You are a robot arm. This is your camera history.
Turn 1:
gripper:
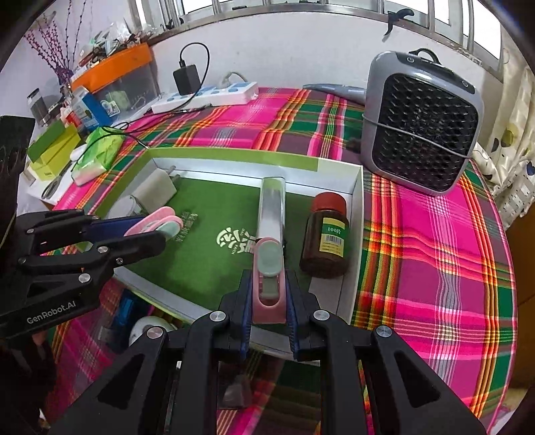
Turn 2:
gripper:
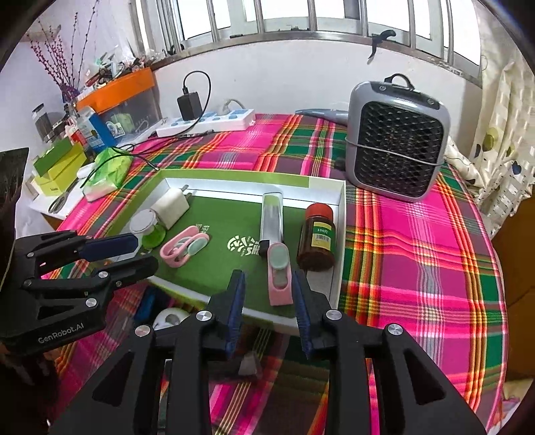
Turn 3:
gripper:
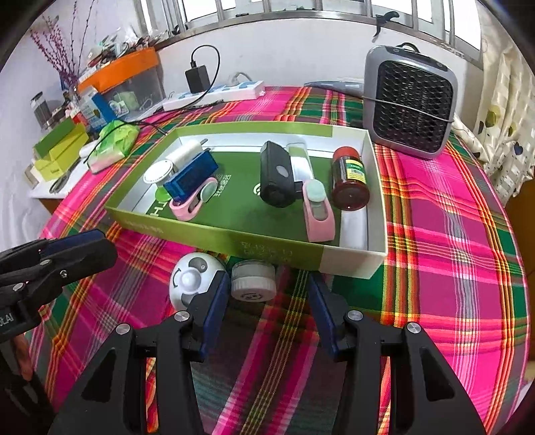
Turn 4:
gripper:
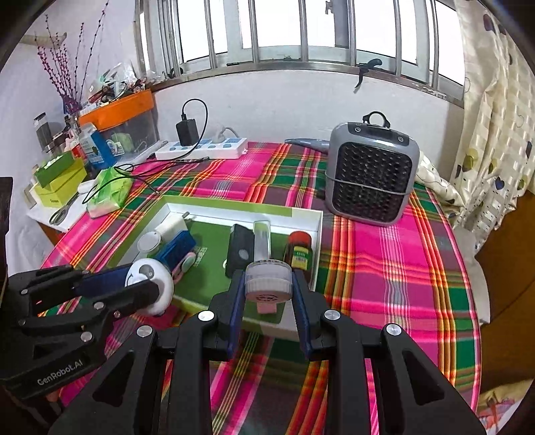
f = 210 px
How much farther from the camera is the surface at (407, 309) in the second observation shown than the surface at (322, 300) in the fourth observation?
4.5 cm.
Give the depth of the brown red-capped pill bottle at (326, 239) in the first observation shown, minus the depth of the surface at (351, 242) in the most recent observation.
-12.7 cm.
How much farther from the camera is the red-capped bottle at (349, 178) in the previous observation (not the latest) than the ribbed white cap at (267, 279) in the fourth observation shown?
3.7 cm.
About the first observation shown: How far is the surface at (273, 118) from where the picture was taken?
Approx. 28.6 cm.
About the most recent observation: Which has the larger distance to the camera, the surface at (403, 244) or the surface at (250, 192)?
The surface at (250, 192).
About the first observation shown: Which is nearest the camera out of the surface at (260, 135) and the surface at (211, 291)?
The surface at (211, 291).
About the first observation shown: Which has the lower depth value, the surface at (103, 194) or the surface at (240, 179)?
The surface at (240, 179).
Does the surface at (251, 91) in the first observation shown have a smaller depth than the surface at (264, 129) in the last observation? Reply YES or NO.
YES.
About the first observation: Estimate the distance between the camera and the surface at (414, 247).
Approx. 13.9 cm.
